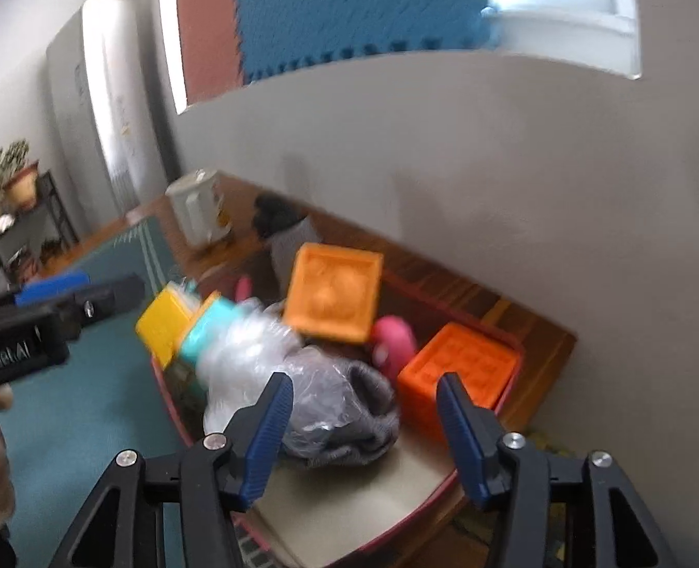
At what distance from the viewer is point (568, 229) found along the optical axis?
205mm

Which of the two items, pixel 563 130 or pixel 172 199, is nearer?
pixel 563 130

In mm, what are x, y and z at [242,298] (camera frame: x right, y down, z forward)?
(-99, 13, 283)

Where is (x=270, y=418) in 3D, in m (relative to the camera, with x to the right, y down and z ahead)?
(-0.025, 0.041, 0.090)

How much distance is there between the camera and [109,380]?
0.840 feet

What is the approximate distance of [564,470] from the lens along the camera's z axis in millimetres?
60

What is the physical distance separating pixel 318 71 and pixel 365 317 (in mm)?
339

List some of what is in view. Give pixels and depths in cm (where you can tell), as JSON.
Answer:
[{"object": "tray", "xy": [370, 496], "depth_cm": 16.0}, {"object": "crumpled clear plastic bag", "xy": [257, 359]}, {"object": "rolled grey sock", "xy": [366, 408], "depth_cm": 15.2}]

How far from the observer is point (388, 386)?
0.500 feet

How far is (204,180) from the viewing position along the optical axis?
41.5cm

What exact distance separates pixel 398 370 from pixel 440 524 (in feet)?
0.335

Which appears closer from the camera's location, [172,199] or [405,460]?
[405,460]

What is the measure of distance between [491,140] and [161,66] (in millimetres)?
1570

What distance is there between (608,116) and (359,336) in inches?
8.93

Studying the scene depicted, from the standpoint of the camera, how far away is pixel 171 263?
42.9 cm

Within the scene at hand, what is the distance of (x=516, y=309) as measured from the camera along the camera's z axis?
10.74 inches

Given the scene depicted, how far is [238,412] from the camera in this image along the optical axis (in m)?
0.089
